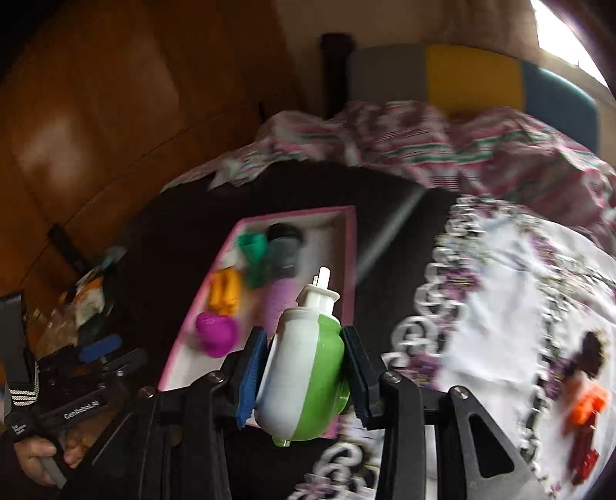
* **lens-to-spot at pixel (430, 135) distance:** 499 mm
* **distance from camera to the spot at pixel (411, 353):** 206 mm
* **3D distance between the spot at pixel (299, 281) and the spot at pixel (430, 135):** 552 mm
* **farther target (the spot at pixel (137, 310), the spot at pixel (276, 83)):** the spot at pixel (276, 83)
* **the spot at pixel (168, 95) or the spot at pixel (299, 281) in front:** the spot at pixel (299, 281)
